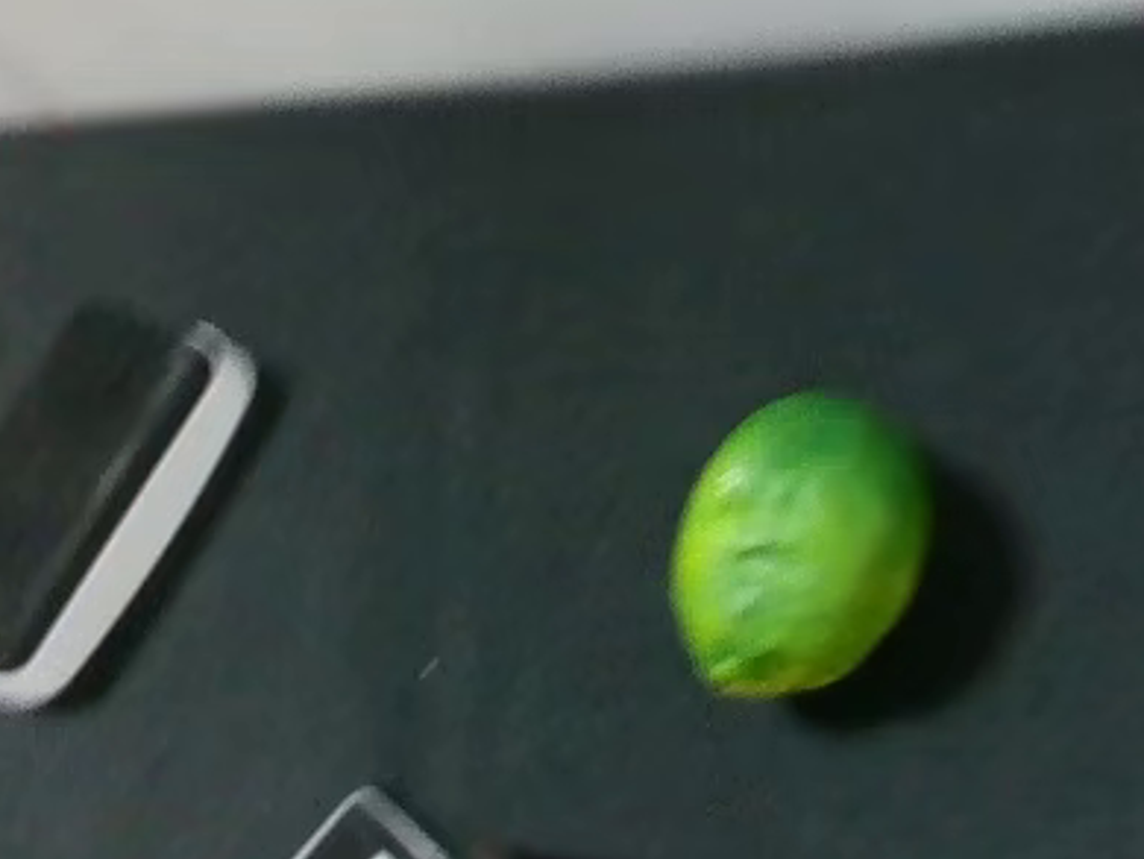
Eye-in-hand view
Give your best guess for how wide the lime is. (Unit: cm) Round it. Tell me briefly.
I'd say 7 cm.
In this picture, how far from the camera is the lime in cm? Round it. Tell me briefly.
About 45 cm from the camera.
